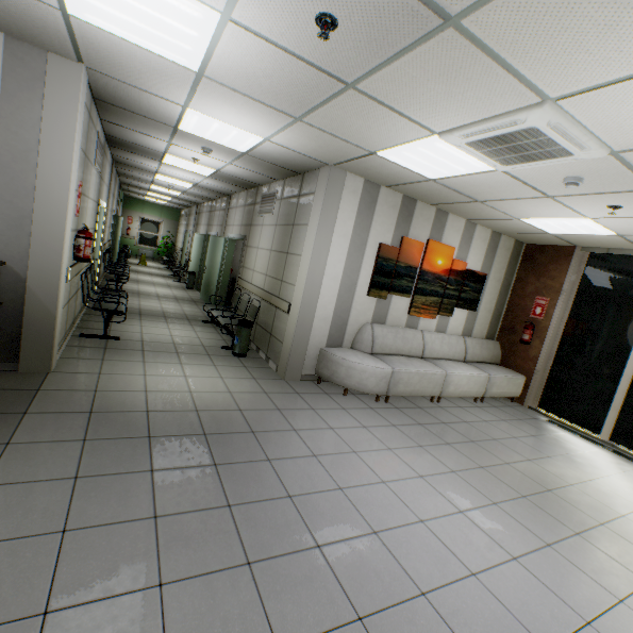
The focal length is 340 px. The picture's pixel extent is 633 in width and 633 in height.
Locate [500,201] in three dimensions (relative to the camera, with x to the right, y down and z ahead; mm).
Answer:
(2591, -1616, 4827)

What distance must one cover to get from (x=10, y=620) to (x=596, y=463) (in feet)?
21.0

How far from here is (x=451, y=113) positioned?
2785mm

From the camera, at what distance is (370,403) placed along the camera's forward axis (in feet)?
17.1

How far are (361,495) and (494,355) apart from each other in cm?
565

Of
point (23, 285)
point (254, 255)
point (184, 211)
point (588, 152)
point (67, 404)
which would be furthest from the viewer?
point (184, 211)

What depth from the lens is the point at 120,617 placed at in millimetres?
1641

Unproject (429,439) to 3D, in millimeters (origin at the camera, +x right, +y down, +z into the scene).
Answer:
(1456, 1598, 4406)

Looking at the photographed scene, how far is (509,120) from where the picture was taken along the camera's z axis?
2.63m

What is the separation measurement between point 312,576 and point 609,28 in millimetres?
3377

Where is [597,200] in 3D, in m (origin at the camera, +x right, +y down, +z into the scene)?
(3.25, -1.34, 3.98)

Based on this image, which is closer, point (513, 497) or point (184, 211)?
point (513, 497)

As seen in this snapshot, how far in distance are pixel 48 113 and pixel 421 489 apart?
5.22 m

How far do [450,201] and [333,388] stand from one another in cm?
350

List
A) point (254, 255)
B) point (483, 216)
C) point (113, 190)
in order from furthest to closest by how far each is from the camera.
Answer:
point (113, 190) > point (254, 255) > point (483, 216)

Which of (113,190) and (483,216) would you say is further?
(113,190)

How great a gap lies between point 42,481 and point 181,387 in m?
1.96

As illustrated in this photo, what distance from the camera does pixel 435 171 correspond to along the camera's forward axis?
4.21 meters

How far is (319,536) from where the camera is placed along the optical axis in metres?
2.42

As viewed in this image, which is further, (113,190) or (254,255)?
(113,190)

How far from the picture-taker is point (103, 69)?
3413 millimetres

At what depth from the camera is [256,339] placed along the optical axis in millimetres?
6676

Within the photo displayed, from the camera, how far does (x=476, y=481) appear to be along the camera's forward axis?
3.65 meters
